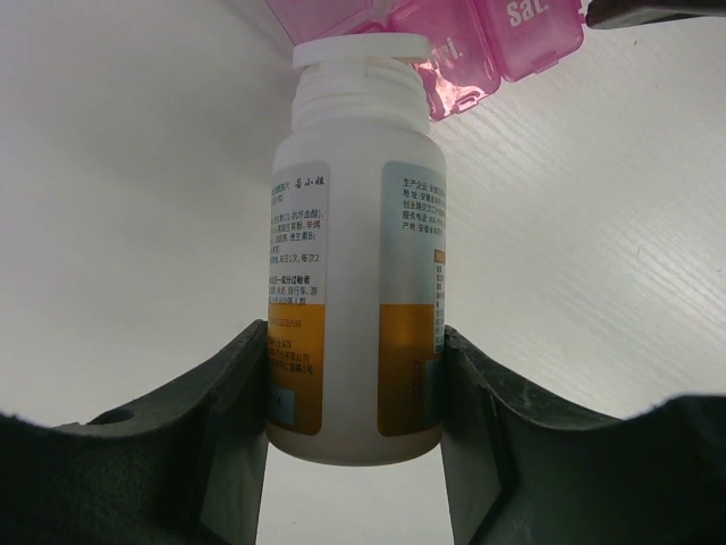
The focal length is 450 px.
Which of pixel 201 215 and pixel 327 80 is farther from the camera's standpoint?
pixel 201 215

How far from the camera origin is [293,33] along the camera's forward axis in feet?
0.45

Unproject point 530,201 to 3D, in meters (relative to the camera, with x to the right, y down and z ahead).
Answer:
(0.073, -0.032, 0.194)

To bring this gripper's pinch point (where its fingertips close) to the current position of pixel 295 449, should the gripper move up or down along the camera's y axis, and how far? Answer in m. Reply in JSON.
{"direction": "down", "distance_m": 0.025}

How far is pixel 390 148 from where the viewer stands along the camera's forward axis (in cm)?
10.7

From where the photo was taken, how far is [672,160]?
18.6cm

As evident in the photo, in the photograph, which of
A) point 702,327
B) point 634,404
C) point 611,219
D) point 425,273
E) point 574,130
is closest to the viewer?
point 425,273

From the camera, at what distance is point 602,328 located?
0.754 ft

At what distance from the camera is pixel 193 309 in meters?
0.22

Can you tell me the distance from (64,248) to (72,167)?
41mm

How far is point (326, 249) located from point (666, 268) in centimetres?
18.7

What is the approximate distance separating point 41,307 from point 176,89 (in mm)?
133

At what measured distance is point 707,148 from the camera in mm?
183

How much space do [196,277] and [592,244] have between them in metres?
0.19

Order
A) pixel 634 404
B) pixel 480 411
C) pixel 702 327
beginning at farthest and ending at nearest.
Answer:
pixel 634 404 > pixel 702 327 > pixel 480 411

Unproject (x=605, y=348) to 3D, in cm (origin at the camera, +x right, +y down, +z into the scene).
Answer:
(12.9, 3.9, 23.6)

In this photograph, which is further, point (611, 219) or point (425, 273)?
point (611, 219)

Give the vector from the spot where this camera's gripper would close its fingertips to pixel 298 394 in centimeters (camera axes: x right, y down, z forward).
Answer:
(-1.3, 1.1, -4.1)

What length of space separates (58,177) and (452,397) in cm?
18.3

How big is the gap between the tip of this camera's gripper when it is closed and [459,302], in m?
0.09

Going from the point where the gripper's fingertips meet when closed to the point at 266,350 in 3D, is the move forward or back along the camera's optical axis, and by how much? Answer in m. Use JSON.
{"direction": "back", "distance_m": 0.029}

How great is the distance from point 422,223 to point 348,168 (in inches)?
0.89

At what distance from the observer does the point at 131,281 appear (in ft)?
0.69

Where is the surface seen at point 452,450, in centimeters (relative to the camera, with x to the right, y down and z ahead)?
(2.2, 4.4, 11.2)

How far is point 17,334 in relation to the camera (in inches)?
8.91

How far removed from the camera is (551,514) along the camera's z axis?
0.06 meters

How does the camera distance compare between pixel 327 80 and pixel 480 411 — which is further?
pixel 327 80
